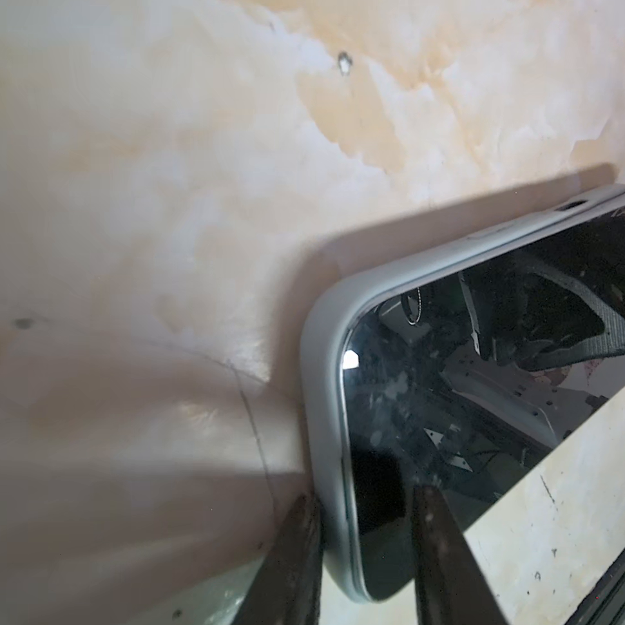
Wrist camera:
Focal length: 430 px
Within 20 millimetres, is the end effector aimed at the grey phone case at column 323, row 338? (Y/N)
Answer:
N
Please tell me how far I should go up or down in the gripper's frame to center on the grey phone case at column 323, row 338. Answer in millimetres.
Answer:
40 up
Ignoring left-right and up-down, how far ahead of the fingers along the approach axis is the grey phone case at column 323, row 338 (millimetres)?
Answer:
7
